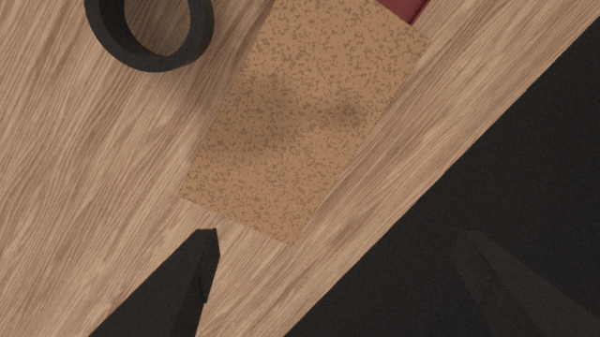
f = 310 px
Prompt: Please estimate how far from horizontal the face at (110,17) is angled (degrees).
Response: 90 degrees

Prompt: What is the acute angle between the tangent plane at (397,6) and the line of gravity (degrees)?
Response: 90 degrees

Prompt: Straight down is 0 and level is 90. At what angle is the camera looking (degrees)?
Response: 23 degrees

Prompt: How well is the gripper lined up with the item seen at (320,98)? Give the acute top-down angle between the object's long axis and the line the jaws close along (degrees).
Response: 60 degrees

